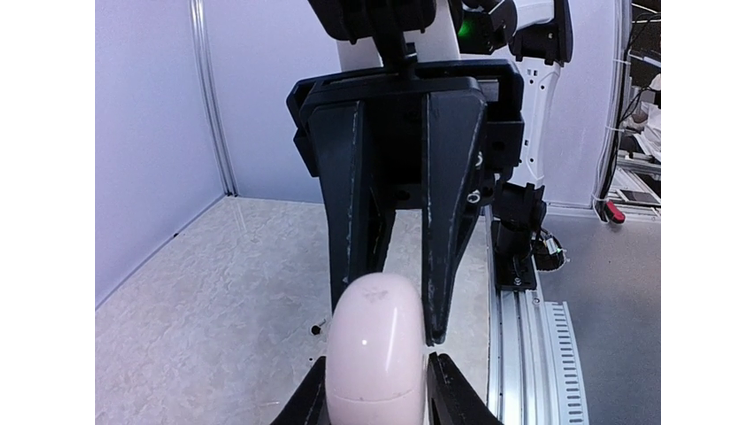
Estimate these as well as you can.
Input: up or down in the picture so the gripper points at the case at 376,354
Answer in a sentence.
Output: In image space, the end effector points at the case at 376,354 after moving up.
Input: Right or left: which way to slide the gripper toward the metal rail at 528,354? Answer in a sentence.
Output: Relative to the gripper, the metal rail at 528,354 is on the right.
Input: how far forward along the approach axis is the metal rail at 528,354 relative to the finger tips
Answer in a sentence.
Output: The forward offset of the metal rail at 528,354 from the gripper's fingertips along the gripper's axis is 6.6 inches.
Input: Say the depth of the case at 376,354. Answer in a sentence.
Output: From where the picture was taken, the case at 376,354 is about 2.5 inches away.
